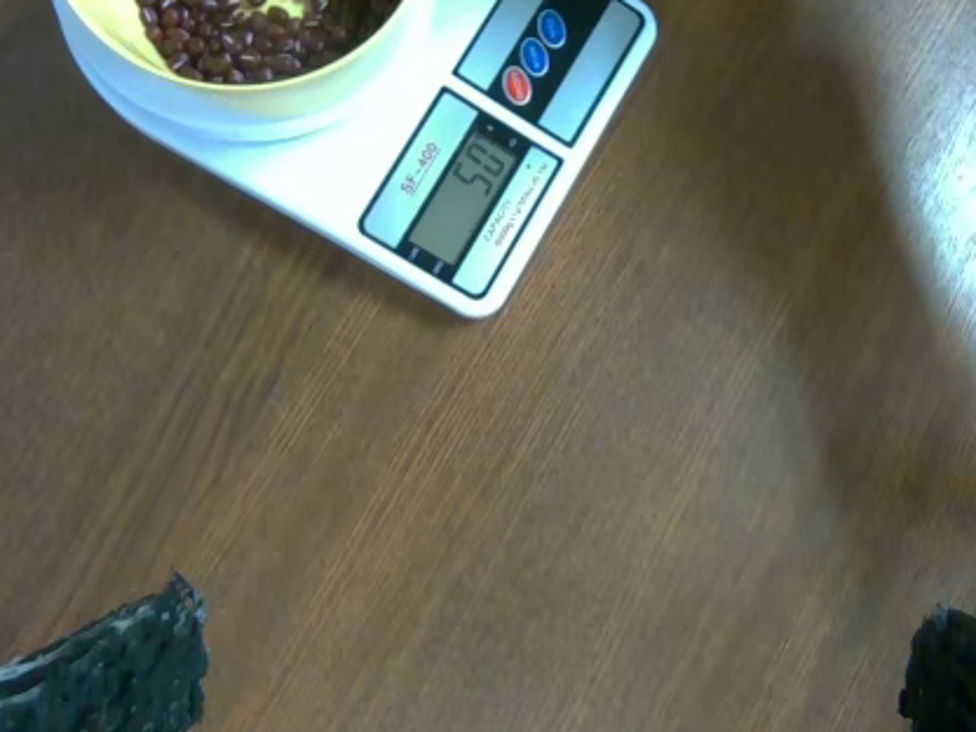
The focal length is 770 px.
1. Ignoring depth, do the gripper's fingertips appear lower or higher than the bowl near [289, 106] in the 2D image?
In the 2D image, the gripper's fingertips appear lower than the bowl near [289, 106].
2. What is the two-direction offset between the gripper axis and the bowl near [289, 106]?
Shift it 0.096 metres left and 0.040 metres up.
